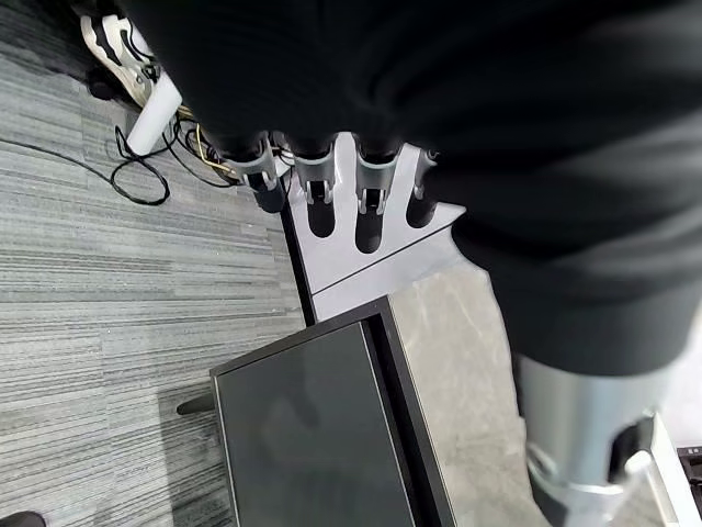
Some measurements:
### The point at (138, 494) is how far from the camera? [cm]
63.9

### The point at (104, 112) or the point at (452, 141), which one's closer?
point at (452, 141)

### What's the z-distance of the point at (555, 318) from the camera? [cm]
6.7

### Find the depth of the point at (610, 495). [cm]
9.1

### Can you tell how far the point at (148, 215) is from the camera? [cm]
83.6

